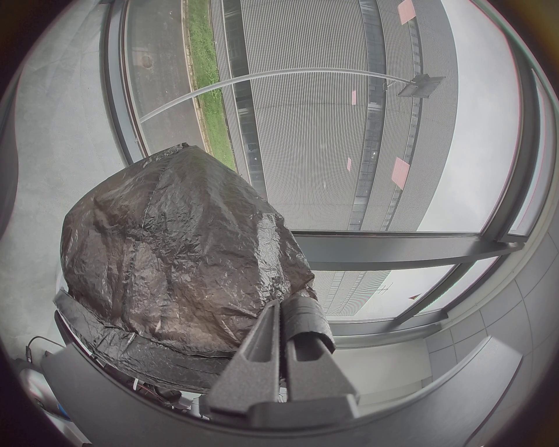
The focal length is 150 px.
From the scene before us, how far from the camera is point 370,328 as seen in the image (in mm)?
1473

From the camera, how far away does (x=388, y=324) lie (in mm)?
1440

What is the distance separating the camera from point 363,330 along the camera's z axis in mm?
1479
